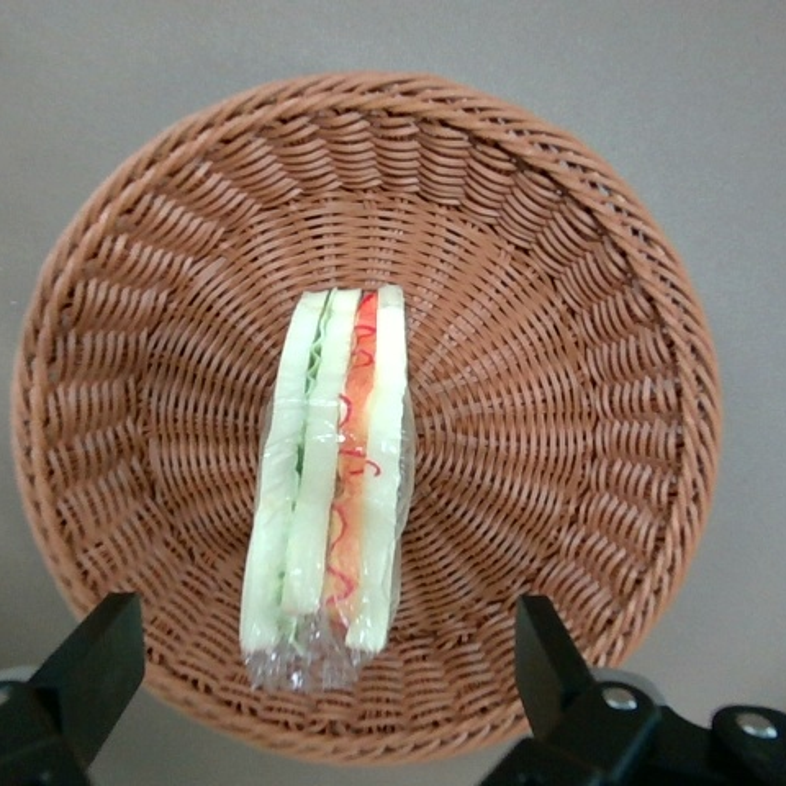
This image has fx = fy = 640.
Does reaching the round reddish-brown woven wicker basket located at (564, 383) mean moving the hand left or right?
right

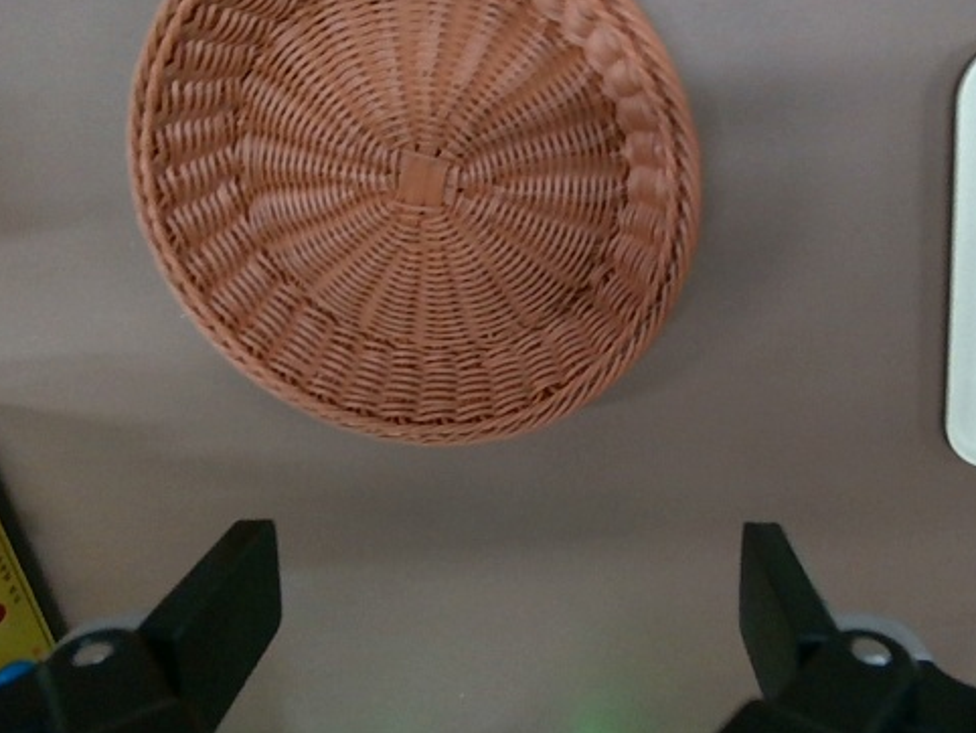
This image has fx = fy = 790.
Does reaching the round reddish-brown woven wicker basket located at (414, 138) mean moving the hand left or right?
left

